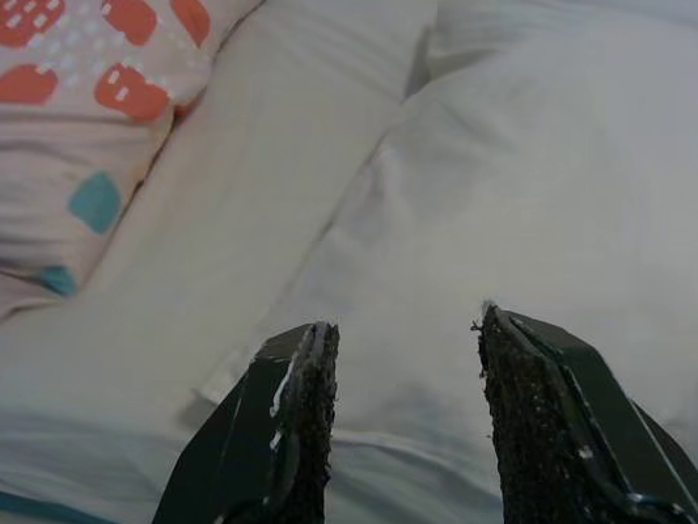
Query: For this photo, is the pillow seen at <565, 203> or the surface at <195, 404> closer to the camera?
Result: the pillow seen at <565, 203>
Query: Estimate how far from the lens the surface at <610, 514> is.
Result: 6.0 cm
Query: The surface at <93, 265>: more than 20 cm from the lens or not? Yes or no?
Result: yes
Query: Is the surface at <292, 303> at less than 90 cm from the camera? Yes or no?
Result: yes
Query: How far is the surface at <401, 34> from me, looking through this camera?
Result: 80.6 cm
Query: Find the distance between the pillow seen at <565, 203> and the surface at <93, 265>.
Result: 40.8 cm
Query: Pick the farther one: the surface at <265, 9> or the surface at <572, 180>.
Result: the surface at <265, 9>
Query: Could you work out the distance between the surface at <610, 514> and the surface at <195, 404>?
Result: 40.6 cm
